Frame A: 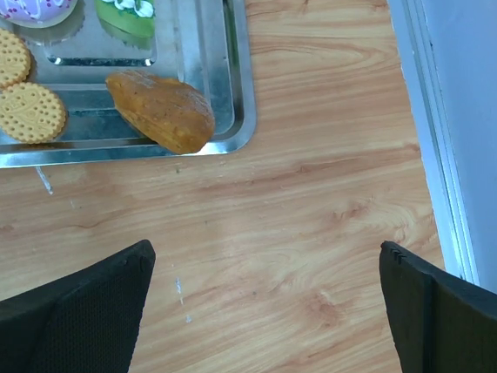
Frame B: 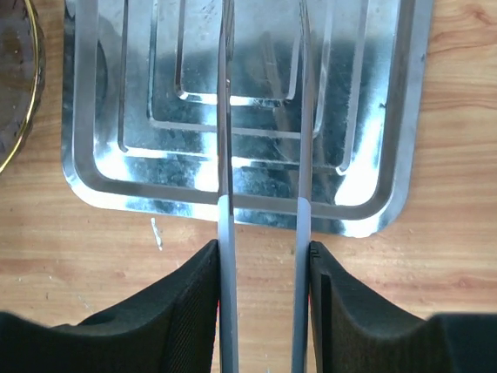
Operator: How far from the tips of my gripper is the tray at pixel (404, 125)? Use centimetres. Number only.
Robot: 15.3
